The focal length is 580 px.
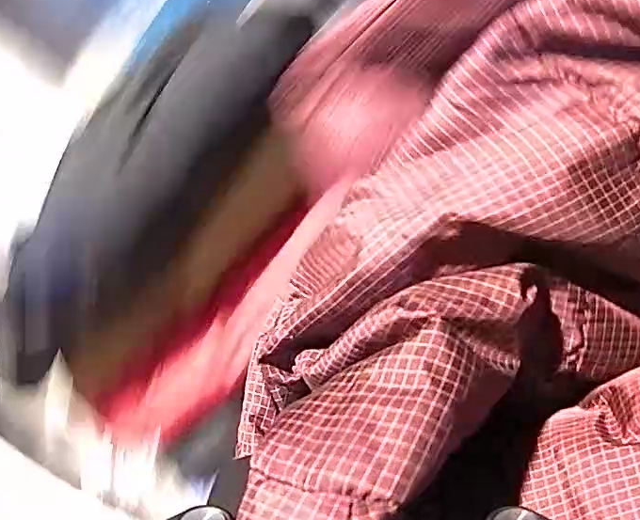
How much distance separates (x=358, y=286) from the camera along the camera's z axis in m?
0.101

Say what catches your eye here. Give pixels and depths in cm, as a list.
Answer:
- maroon jacket (593,239): 9.8 cm

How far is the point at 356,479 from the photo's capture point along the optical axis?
0.264 ft

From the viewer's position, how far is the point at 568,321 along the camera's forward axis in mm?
101

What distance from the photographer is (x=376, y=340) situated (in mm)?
96

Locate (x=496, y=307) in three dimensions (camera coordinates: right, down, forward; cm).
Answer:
(3.0, 0.8, 9.4)

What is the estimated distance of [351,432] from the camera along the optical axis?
0.087m

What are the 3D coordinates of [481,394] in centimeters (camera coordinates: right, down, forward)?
(2.7, 2.2, 9.1)

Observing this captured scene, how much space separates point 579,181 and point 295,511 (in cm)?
7.4

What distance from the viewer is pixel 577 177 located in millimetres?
96

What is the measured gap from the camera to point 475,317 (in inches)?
3.69

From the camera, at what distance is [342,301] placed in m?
0.103
